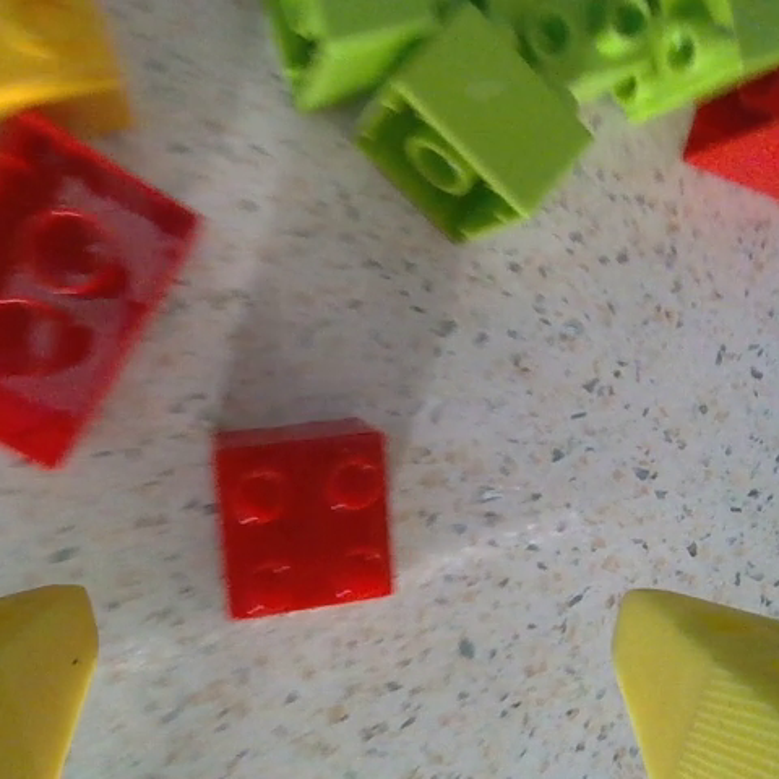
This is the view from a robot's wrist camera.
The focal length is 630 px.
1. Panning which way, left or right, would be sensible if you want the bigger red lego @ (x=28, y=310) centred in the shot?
left
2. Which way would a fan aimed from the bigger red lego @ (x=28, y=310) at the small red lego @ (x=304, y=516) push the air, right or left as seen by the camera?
right
